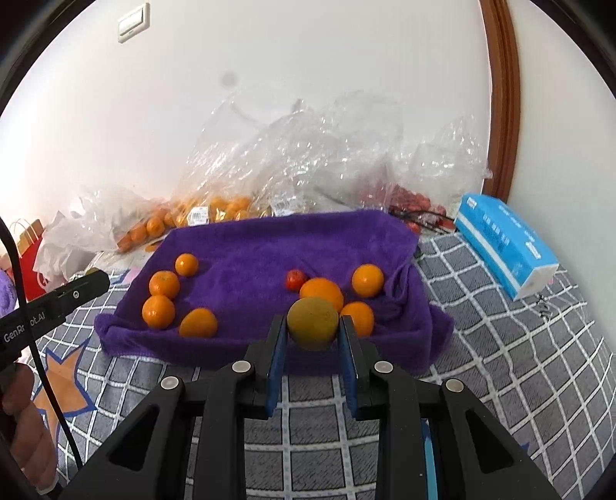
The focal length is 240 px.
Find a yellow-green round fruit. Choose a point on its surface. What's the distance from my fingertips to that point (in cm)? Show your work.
Where the fingertips would meet: at (314, 327), depth ≈ 12.9 cm
Yellow-green round fruit: at (313, 316), depth ≈ 11.1 cm
Ahead = object depth − fingertip depth = 11.1 − 12.9 = -1.8 cm
Right of the fingertips ≈ -0.1 cm
Down from the fingertips ≈ -1.1 cm
Distance = √(ahead² + right² + down²) = √((-1.8)² + (-0.1)² + (-1.1)²) = 2.1 cm
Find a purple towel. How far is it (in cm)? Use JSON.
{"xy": [246, 259], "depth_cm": 30.8}
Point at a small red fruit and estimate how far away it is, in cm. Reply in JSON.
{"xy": [296, 278], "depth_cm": 24.8}
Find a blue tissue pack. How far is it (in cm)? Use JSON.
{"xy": [516, 255], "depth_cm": 19.3}
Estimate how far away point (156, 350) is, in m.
0.181
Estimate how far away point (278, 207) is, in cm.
35.5
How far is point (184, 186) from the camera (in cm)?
38.0
